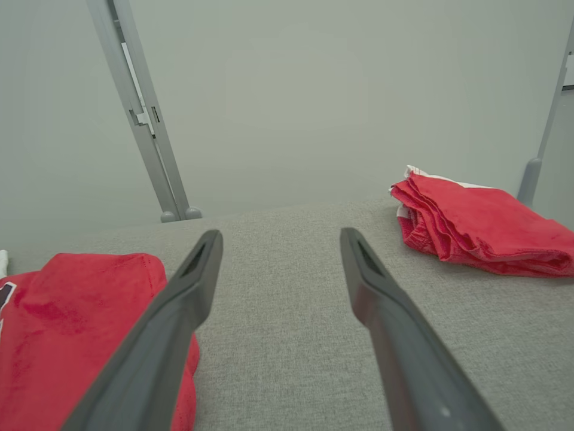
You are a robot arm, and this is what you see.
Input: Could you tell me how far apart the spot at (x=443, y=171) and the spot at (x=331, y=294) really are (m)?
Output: 0.681 meters.
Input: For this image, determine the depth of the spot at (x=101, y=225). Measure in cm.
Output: 76.0 centimeters.
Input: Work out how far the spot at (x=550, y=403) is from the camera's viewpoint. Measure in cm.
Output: 17.7 centimeters.
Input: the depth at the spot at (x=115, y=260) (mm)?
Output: 261 millimeters.
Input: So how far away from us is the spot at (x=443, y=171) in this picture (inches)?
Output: 31.6 inches.
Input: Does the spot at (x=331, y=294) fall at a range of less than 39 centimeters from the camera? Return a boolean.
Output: True
